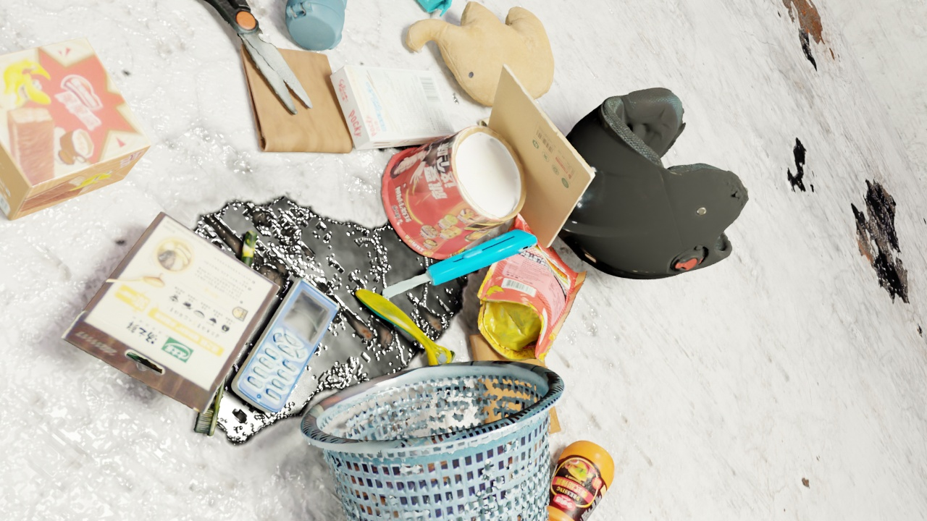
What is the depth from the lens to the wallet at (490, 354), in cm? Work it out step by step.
Edge pixels: (469, 336), (559, 421)
Actual size across the line of sight: about 14.6 cm
Size in the image = sqrt((559 - 469)^2 + (421 - 336)^2) = 124 px
Focal length: about 660 px
Distance = focal length * actual size / size in the image = 660 * 14.6 / 124 = 77.7 cm
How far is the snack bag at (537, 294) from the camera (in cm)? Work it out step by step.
Edge pixels: (552, 248), (497, 351)
Actual size across the line of sight: about 14.3 cm
Size in the image = sqrt((552 - 497)^2 + (351 - 248)^2) = 117 px
Distance = focal length * actual size / size in the image = 660 * 14.3 / 117 = 80.7 cm
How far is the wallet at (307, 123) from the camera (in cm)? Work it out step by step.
Edge pixels: (240, 49), (350, 151)
Actual size across the line of sight: about 15.5 cm
Size in the image = sqrt((350 - 240)^2 + (151 - 49)^2) = 150 px
Distance = focal length * actual size / size in the image = 660 * 15.5 / 150 = 68.2 cm
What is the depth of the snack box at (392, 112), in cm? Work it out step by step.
Edge pixels: (331, 75), (454, 131)
Actual size across the line of sight: about 15.3 cm
Size in the image = sqrt((454 - 331)^2 + (131 - 75)^2) = 135 px
Distance = focal length * actual size / size in the image = 660 * 15.3 / 135 = 74.8 cm
